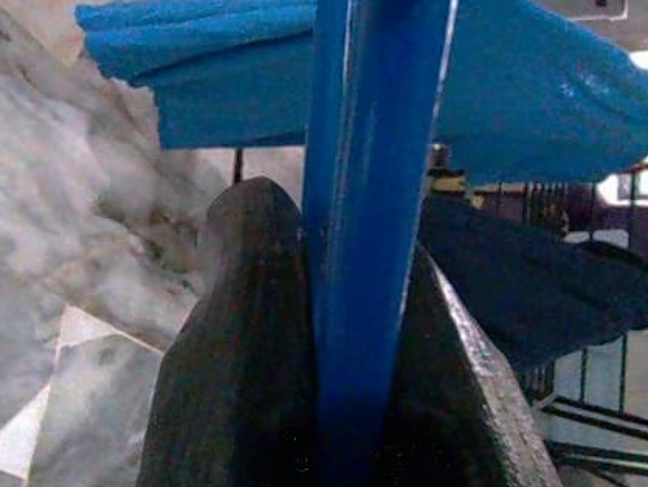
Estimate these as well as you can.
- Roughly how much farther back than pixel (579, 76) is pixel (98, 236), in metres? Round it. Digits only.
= 0.37
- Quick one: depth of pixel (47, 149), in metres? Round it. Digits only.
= 0.88
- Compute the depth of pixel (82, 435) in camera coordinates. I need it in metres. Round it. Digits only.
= 0.98
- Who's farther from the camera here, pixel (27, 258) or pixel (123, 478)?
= pixel (123, 478)
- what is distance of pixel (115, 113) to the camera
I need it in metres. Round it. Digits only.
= 0.98
